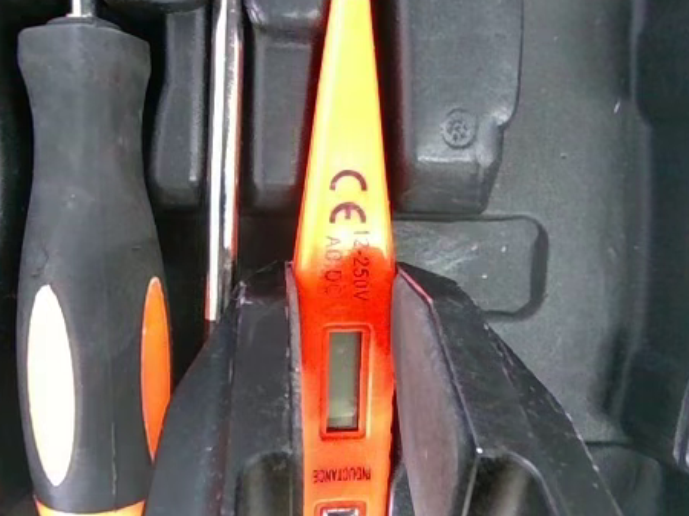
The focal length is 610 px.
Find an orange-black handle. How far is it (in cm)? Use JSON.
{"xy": [94, 334], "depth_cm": 8.6}
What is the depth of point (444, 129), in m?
0.091
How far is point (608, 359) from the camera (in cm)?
11.4
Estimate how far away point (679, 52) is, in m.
0.100
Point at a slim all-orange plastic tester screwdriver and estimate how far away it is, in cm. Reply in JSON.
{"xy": [345, 250], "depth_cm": 9.2}
